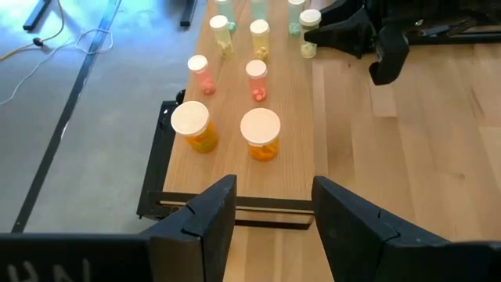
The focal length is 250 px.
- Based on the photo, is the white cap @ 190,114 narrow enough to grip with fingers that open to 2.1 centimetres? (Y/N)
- N
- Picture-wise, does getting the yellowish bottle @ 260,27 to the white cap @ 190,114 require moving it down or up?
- Down
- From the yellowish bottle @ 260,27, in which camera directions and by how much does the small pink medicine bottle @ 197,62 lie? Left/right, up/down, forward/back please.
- Left: 8.9 centimetres, then down: 5.5 centimetres, then back: 1.1 centimetres
